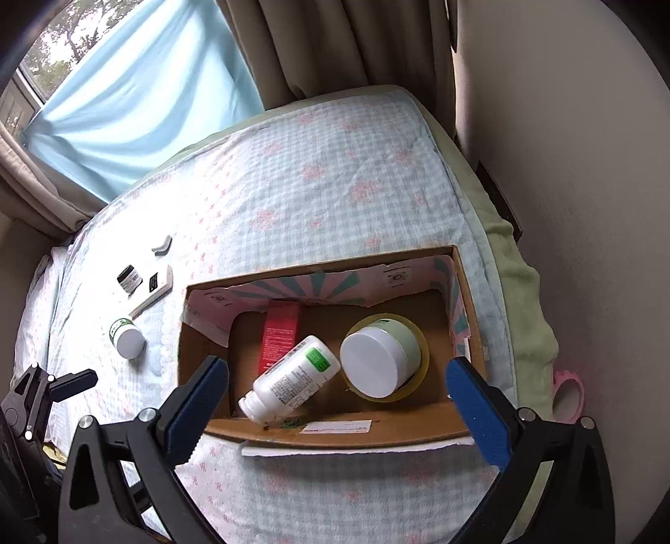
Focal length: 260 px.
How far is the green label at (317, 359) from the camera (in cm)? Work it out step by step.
Physical span ≈ 2.6 cm
Edges: (308, 349), (326, 369)
Span in the image = √((326 - 308)² + (369 - 349)²) = 27 px
Distance = focal length · physical span / span in the image = 260 · 2.6 / 27 = 25.0 cm
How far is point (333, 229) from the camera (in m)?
0.377
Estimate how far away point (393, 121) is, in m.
0.439
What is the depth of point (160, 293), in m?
0.425
